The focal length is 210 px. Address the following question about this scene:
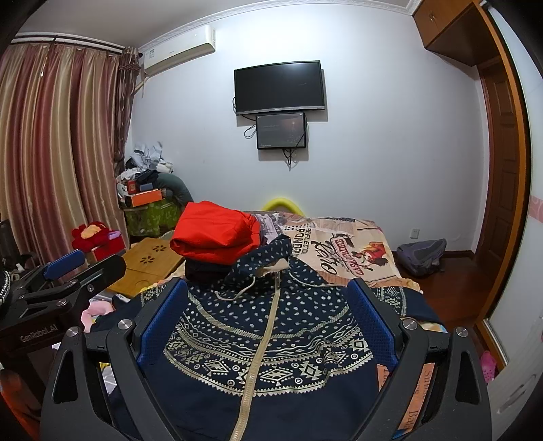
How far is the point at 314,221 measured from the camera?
3.075 feet

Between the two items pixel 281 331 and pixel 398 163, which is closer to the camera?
pixel 281 331

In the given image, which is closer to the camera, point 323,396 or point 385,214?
point 323,396

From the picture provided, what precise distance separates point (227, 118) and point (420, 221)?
190.8 cm

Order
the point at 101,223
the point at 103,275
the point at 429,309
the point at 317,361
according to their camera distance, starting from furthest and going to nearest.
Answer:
the point at 101,223 → the point at 429,309 → the point at 317,361 → the point at 103,275

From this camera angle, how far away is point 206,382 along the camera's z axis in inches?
8.72

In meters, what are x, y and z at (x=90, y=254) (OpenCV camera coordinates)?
(-1.014, 0.175, 0.868)

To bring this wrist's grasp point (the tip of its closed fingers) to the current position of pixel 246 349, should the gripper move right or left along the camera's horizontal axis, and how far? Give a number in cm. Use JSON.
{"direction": "left", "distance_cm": 3.3}

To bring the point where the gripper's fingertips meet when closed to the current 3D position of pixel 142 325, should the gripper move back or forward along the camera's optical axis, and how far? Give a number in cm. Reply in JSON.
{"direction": "back", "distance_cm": 6.2}

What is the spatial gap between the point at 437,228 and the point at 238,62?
2.32 meters

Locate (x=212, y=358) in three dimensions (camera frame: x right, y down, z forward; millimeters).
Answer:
(-84, 214, 273)

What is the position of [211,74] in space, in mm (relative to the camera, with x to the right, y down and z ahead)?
(-487, -1355, 1463)

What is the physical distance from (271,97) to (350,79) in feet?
2.18

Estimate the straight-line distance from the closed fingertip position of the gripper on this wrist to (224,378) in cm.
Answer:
21.4

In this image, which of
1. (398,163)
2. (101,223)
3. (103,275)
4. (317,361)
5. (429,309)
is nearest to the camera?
(103,275)

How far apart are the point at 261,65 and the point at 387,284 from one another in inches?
67.38

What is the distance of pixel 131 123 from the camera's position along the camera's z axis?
70.69 inches

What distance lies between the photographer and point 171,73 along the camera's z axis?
151.6cm

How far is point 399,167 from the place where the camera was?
1368mm

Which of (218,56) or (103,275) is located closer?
(103,275)

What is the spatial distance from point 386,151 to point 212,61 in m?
1.71

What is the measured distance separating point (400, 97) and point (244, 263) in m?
1.73

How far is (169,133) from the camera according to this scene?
68.74 inches

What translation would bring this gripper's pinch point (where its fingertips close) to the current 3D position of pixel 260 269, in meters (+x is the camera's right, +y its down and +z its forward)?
(-0.014, 0.079, 0.394)

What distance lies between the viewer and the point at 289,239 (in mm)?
686

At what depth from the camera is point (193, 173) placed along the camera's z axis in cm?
182.2

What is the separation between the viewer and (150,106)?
1683 mm
